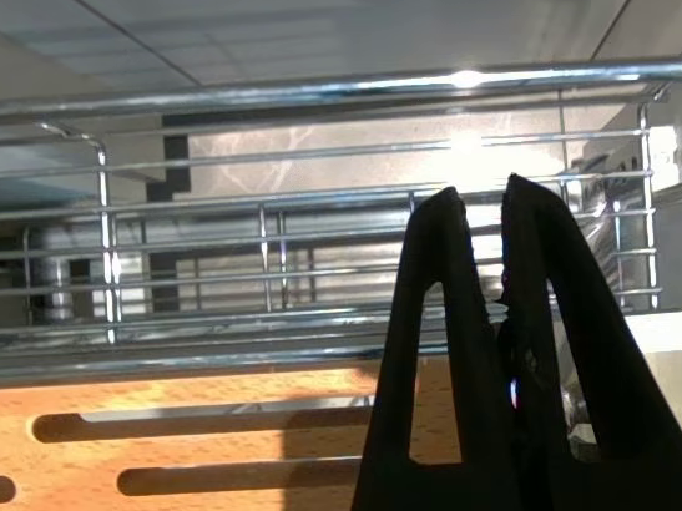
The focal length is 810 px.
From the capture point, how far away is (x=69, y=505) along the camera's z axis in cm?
25.3

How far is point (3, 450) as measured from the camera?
257mm

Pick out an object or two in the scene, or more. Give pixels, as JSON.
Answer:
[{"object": "chrome wire", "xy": [380, 92]}]

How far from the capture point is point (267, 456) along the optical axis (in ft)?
0.79

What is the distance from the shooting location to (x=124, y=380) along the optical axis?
0.25m

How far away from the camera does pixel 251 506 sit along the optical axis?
243 millimetres

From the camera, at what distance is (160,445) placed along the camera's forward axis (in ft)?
0.82
